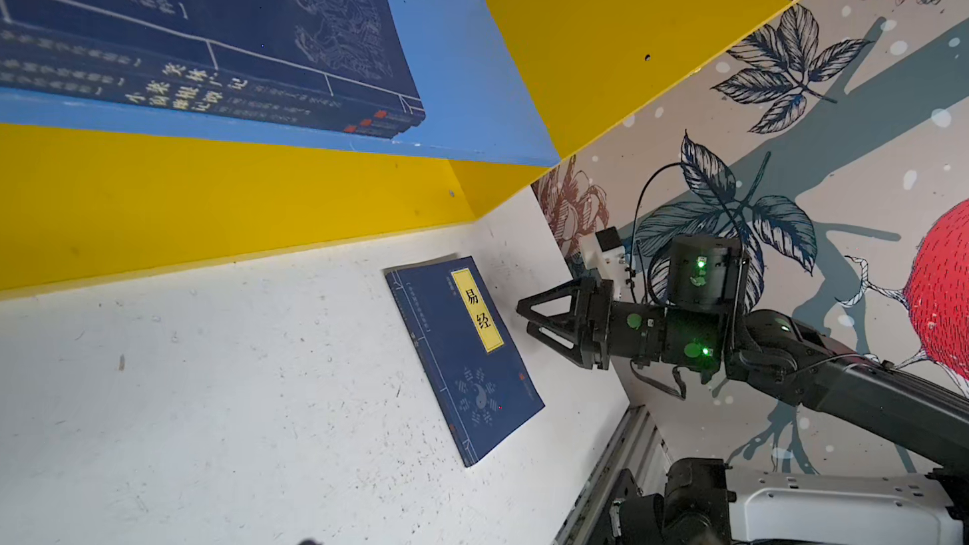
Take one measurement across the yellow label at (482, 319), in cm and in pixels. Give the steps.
Physical size ≈ 9.2 cm
Opposite edges: (460, 269), (495, 348)
Size in pixels = √((495 − 460)² + (348 − 269)²) = 86 px
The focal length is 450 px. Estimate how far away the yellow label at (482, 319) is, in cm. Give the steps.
Distance from the camera = focal length × physical size / size in pixels = 450 × 9.2 / 86 = 48.1 cm
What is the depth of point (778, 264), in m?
0.71
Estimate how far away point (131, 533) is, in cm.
21.6
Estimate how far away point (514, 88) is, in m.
0.49
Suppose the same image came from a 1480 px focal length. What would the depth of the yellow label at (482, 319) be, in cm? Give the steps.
Distance from the camera = focal length × physical size / size in pixels = 1480 × 9.2 / 86 = 158.3 cm
